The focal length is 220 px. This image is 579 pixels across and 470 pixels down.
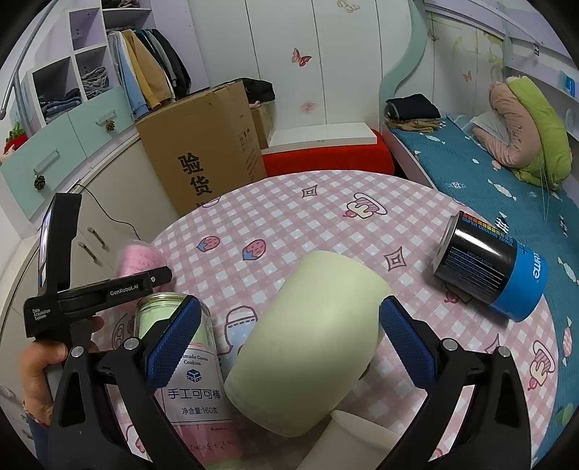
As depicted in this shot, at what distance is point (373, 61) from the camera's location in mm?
1018

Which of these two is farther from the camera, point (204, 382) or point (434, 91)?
point (434, 91)

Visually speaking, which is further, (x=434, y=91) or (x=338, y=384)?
(x=434, y=91)

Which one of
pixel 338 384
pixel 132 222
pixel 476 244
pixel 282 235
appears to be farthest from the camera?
pixel 132 222

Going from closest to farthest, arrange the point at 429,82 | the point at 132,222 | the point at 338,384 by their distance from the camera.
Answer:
the point at 338,384
the point at 132,222
the point at 429,82

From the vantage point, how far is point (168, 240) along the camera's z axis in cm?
29.2

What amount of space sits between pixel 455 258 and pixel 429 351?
11.1 cm

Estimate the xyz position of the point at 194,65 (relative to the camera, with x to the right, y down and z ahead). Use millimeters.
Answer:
(-597, -1077, 1022)

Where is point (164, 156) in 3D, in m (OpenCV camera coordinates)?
(-0.552, -0.349, 0.839)

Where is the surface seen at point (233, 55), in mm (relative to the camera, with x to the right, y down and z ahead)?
(-346, -1136, 1040)

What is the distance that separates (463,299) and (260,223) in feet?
0.815

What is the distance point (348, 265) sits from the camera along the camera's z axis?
120mm

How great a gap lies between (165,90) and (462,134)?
1778 millimetres

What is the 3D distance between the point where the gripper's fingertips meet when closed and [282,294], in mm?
5

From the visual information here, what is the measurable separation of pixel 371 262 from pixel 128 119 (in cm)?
119.0

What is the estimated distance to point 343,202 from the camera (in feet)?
0.922

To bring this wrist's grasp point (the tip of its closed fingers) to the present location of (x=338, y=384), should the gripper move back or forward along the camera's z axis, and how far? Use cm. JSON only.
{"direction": "back", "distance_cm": 3.3}

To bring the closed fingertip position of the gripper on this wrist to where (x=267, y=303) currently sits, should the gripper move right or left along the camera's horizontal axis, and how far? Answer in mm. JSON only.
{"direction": "left", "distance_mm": 21}

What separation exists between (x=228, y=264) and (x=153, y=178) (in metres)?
0.934

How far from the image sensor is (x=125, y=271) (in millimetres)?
180

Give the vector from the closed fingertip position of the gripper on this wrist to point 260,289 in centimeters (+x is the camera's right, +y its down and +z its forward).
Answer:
(-2.8, 1.6, 8.3)

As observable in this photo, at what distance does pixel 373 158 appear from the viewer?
1.159 metres

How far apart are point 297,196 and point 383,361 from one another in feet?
0.755

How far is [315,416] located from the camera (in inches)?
3.48

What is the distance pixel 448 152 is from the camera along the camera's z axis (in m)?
0.862

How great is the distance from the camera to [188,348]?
118 millimetres

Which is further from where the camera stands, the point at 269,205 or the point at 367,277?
the point at 269,205
